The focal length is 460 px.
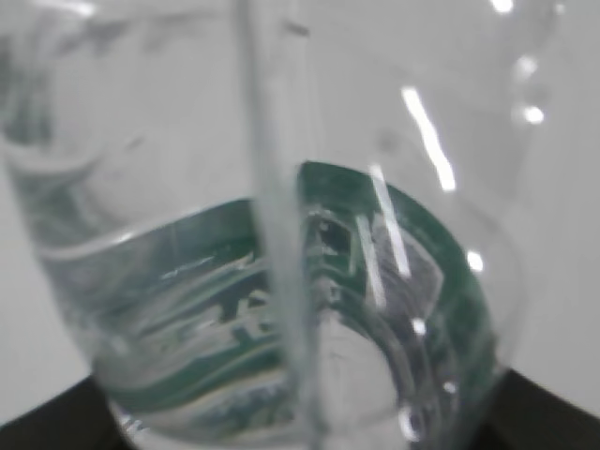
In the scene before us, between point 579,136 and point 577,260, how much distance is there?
0.072m

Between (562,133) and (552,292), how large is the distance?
0.093 meters

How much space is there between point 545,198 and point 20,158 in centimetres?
29.3

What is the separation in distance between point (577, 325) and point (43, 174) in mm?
298

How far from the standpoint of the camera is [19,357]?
0.257 m

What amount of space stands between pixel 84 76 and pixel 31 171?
61 millimetres

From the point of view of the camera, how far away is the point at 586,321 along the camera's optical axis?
24.5 centimetres

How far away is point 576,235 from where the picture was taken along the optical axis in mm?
255

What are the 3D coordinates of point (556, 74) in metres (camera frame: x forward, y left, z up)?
(0.283, -0.155, 0.082)

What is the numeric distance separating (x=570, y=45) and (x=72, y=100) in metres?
0.298

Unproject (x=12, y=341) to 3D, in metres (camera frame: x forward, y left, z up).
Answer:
(0.253, 0.158, -0.073)

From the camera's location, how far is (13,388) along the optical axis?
0.819 feet

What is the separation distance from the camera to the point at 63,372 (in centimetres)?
29.7

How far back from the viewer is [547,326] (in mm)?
248

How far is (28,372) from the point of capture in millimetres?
263

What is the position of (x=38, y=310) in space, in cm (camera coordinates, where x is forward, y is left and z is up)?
(27.8, 15.8, -6.2)

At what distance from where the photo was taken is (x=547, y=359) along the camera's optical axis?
0.803 feet

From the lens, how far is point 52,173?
0.255 metres
